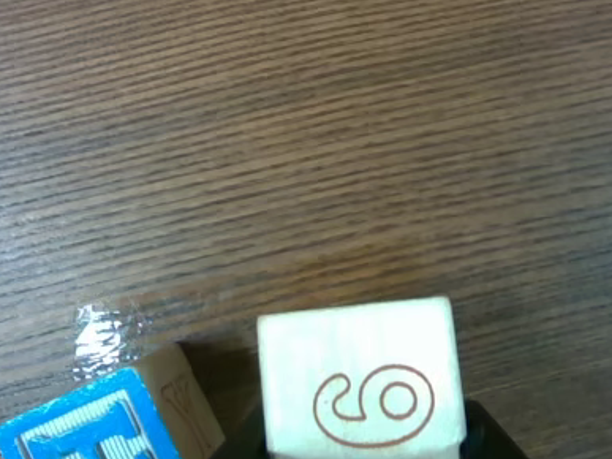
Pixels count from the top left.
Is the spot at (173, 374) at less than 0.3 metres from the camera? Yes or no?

Yes.

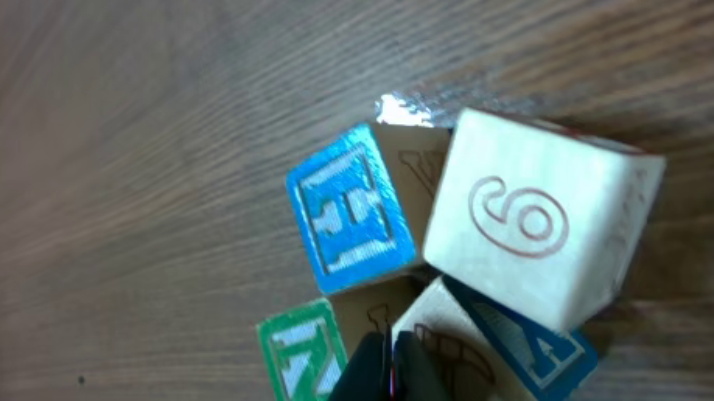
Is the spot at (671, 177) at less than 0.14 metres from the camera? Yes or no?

Yes.

